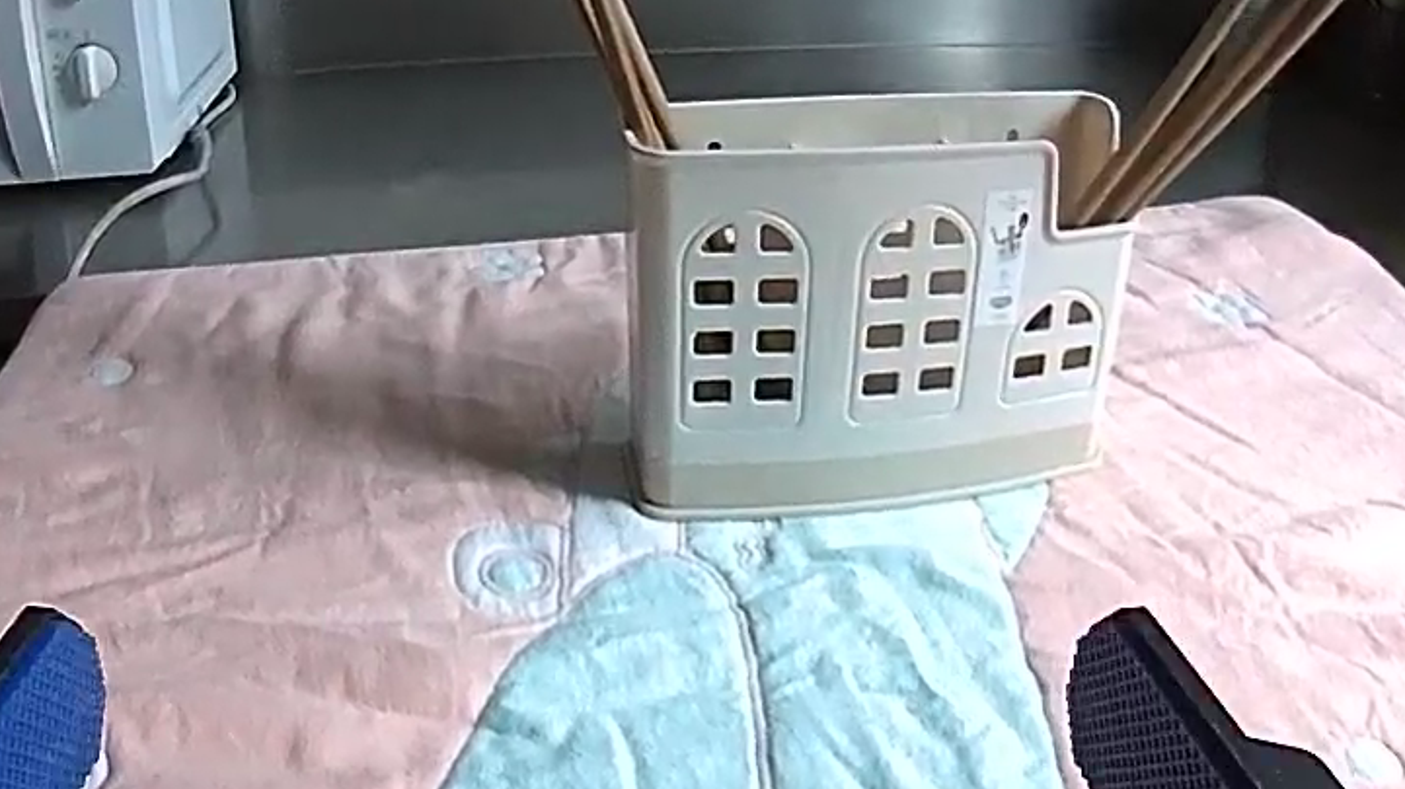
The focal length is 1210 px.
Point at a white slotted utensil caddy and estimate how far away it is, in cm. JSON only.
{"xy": [862, 299], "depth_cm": 41.2}
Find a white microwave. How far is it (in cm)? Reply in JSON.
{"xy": [16, 18], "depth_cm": 76.9}
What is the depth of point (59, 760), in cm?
10.4
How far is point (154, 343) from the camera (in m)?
0.584
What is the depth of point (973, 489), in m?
0.449
